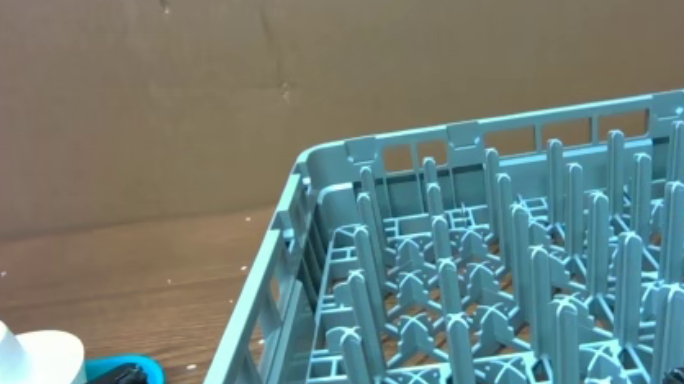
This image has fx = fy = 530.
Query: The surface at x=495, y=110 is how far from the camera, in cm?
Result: 59.4 cm.
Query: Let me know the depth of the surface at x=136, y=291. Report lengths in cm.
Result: 53.8 cm.
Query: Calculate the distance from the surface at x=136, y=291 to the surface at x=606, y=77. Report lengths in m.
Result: 0.542 m.
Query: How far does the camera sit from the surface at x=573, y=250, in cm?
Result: 41.3 cm.
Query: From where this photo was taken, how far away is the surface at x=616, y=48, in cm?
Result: 54.9 cm.
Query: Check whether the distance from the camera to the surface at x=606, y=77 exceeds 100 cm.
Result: Nope.
